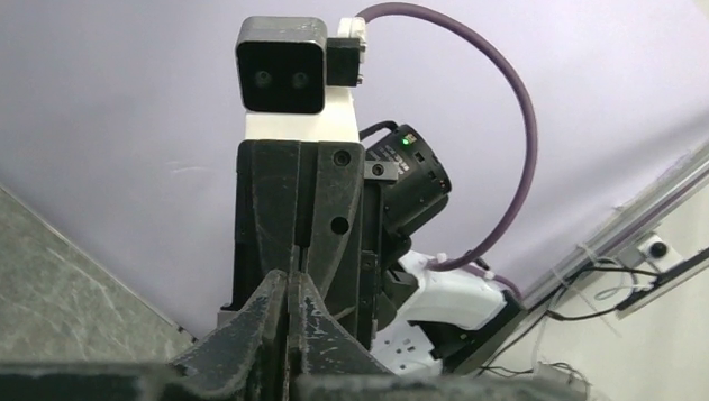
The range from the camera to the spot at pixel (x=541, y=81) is 72.9 cm.
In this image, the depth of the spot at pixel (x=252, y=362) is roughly 7.6 cm.
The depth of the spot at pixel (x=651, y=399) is 115.6 cm.
